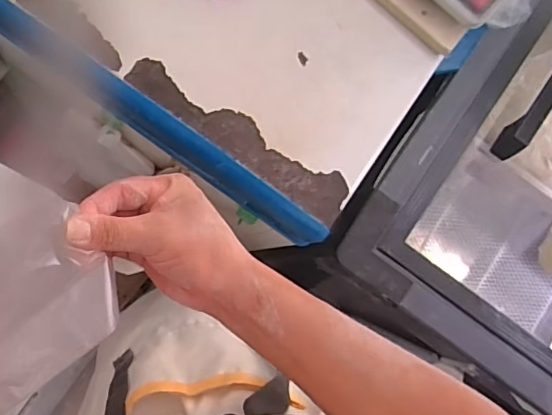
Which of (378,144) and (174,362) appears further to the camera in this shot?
(378,144)

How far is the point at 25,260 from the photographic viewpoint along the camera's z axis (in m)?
0.322

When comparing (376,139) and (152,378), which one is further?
(376,139)

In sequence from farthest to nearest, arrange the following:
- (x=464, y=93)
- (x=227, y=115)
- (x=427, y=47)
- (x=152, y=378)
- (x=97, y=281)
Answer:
(x=464, y=93) > (x=427, y=47) > (x=227, y=115) > (x=152, y=378) > (x=97, y=281)

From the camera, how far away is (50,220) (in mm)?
329

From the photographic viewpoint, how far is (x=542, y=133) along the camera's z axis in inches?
40.68

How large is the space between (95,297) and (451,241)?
1.087 metres

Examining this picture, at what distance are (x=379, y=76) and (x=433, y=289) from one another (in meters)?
0.307

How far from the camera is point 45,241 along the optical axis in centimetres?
32.8

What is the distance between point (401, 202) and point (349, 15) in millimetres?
258

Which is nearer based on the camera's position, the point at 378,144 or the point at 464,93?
the point at 378,144

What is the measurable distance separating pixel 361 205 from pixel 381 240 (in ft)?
0.212

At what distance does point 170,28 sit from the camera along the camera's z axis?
63.6 centimetres

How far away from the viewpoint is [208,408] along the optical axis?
1.500 feet

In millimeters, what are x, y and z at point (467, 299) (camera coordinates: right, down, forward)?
(267, 137, 784)

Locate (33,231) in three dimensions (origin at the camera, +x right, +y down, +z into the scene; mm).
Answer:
(-168, 16, 325)

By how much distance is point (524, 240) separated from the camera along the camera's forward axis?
3.706 feet

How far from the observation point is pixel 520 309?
1207 millimetres

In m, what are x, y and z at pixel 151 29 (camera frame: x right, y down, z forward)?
(-0.159, -0.219, 0.627)

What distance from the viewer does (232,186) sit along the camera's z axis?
0.665 metres

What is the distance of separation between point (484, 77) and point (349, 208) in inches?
11.58

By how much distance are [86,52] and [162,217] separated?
0.352m

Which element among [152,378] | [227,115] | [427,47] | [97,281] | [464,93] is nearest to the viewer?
[97,281]
